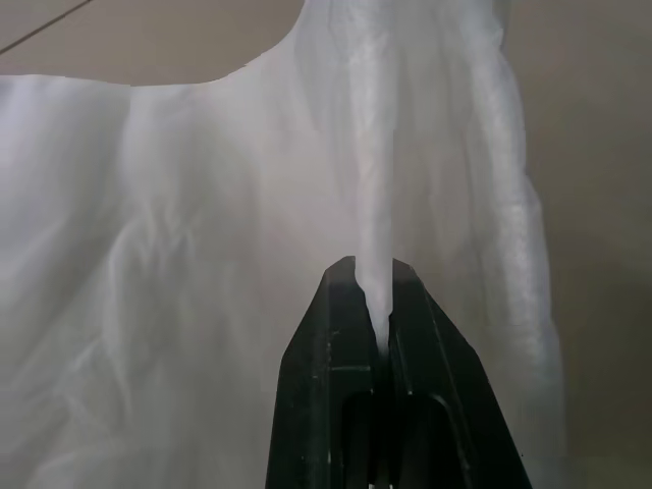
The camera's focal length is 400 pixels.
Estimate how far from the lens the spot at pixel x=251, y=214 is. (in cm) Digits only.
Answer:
12.8
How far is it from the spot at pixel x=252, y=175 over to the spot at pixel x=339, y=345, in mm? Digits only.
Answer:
87
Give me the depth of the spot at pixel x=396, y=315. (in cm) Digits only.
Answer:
6.5
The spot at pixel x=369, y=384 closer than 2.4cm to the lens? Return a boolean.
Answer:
False
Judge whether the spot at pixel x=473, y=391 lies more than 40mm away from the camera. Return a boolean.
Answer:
True
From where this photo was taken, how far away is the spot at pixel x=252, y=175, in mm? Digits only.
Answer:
135
